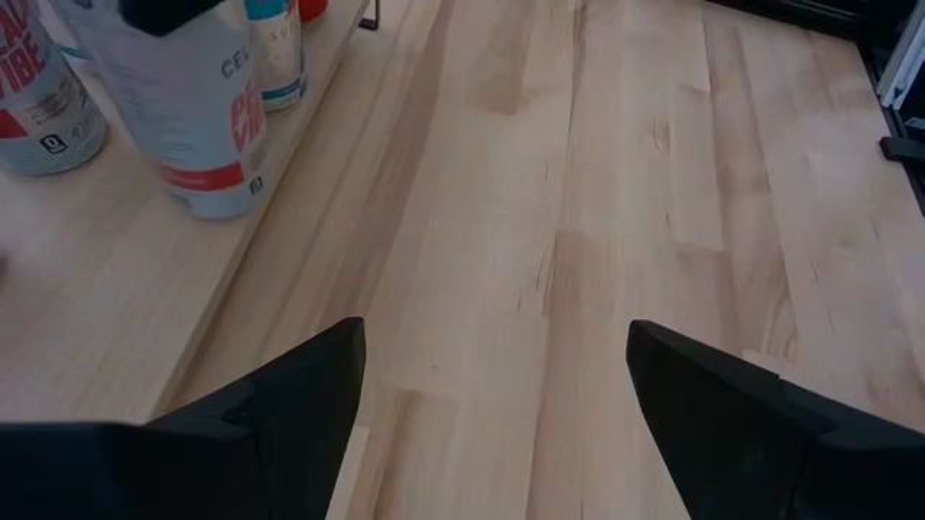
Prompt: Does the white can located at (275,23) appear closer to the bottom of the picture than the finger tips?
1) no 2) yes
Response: 1)

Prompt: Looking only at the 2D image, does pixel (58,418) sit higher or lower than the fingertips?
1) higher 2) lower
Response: 2)

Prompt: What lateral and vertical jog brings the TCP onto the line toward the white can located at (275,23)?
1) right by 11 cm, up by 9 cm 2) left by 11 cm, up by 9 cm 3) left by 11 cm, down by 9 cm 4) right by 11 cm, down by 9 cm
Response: 2)

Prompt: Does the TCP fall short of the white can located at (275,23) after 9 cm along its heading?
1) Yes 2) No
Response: 1)

